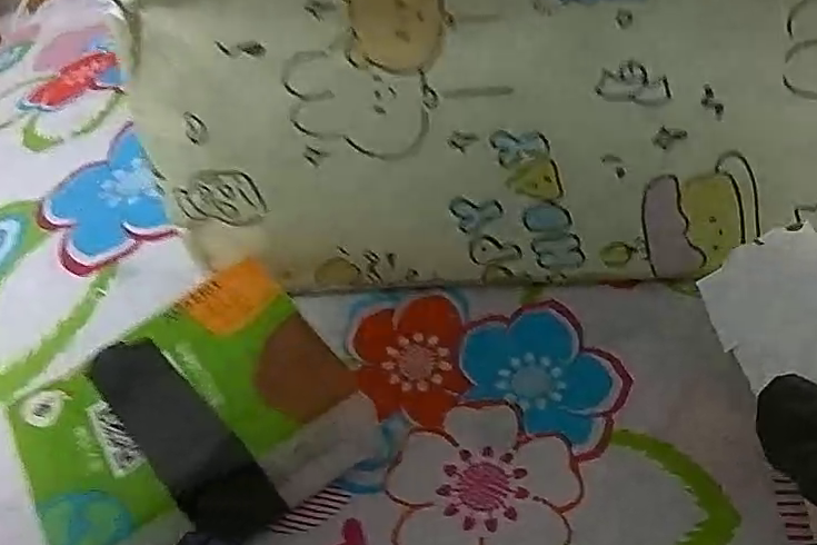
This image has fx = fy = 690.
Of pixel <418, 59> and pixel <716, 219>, pixel <716, 219> is lower.
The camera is 12.8 cm above the tabletop.
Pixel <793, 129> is 5.4 cm above the tabletop.
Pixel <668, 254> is 1.5 cm above the tabletop.
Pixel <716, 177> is 3.9 cm above the tabletop.
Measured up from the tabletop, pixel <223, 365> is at 2.2 cm.
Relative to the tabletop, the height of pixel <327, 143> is 5.3 cm.
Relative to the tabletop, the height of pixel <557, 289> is 0.0 cm.
